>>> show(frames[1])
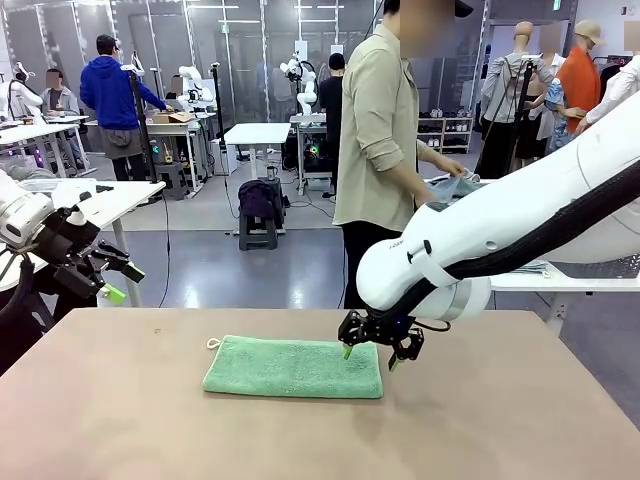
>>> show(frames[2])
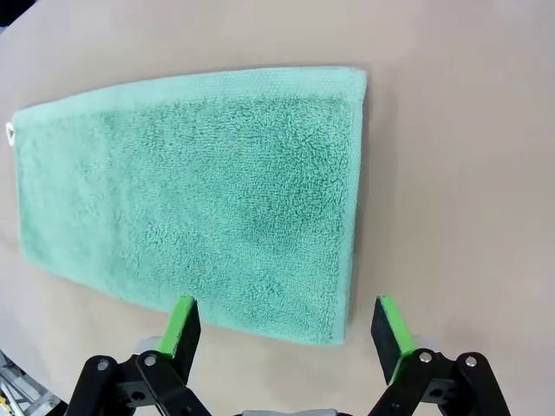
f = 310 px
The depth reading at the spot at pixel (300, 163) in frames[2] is 17.9cm.
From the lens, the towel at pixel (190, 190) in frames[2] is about 20.6cm away.
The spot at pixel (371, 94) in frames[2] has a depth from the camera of 15.9cm.
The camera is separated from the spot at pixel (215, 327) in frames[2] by 23.1cm.
